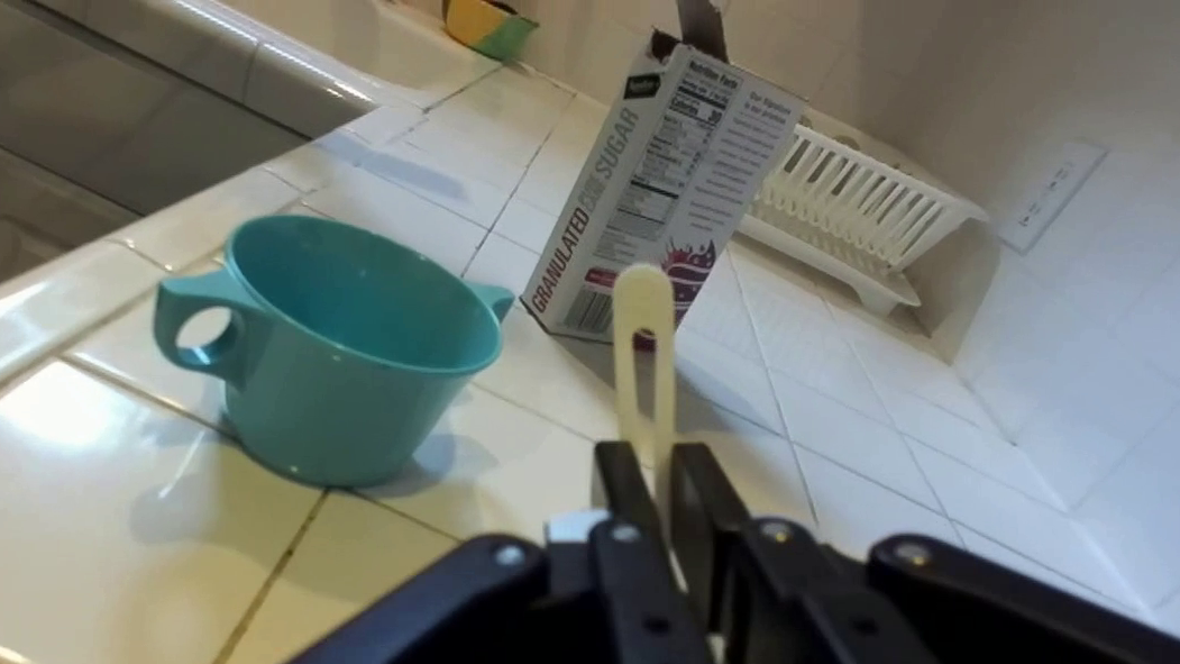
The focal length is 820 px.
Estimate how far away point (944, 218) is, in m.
0.94
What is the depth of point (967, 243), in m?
0.94
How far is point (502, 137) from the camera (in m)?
0.84
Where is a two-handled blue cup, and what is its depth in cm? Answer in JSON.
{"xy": [344, 402], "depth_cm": 25.1}
